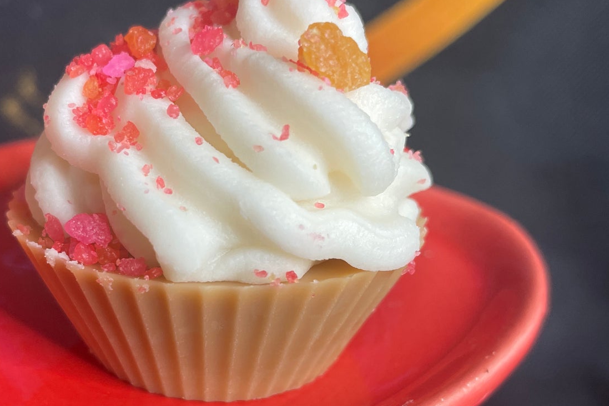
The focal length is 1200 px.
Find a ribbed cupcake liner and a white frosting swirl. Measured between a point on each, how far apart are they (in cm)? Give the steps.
Ribbed cupcake liner: at (207, 321), depth ≈ 18.9 cm
White frosting swirl: at (242, 152), depth ≈ 18.4 cm
Difference across the image ≈ 2.7 cm
Depth difference = 18.9 − 18.4 = 0.5 cm
Straight-line distance = √(difference across the image² + depth difference²) = √(2.7² + 0.5²) = 2.7 cm
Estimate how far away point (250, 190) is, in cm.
18.0
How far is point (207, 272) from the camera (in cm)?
18.3
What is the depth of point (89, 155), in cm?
18.8
